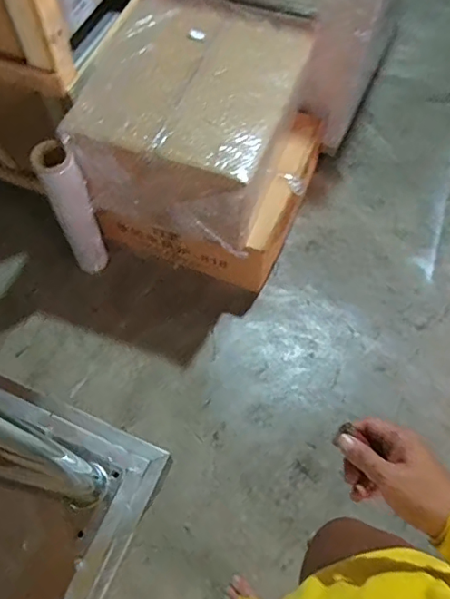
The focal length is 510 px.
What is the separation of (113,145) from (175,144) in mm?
160

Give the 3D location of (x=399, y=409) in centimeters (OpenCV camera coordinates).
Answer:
(48.9, 30.9, 144.0)

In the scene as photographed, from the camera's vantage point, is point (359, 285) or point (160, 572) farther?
point (359, 285)

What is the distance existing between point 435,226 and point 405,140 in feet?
1.243

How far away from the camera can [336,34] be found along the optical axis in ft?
4.559

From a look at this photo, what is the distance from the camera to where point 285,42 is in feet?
4.367

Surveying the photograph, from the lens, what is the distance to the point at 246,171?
3.801 feet

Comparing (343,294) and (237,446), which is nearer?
(237,446)

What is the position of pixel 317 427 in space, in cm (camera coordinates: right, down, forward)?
(25.5, 35.4, 141.7)

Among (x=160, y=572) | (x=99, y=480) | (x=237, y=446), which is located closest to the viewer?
(x=99, y=480)

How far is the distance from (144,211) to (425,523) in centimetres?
108.8

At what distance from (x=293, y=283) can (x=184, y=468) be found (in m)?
0.652

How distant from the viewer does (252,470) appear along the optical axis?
1.365 meters

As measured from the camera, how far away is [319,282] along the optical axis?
5.304 ft

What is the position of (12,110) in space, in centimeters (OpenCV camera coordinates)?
(-59.9, -53.3, 142.1)

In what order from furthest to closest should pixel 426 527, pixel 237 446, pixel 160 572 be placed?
pixel 237 446 > pixel 160 572 > pixel 426 527

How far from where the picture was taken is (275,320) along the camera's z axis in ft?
5.137

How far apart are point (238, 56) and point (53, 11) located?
43.9 cm

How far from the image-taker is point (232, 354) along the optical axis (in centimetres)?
151.2

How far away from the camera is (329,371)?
149.7cm

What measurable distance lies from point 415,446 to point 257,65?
1057mm

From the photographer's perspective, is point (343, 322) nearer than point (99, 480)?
No

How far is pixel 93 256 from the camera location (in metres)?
1.573
